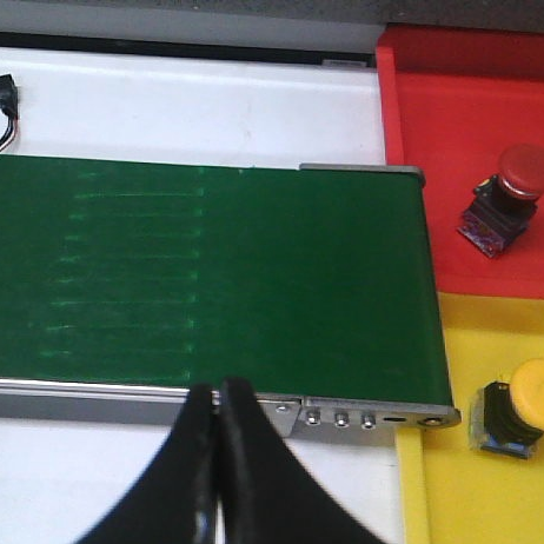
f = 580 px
| TCP-closest the red cap at (531, 171) or the small black connector at (2, 91) | the red cap |
| TCP advance needed to reach the yellow tray at (479, 509) | 165 millimeters |
| the yellow tray at (479, 509) L-R distance from jaws | 145 millimeters right |
| vertical aim offset for the yellow tray at (479, 509), gripper frame | 172 millimeters down |
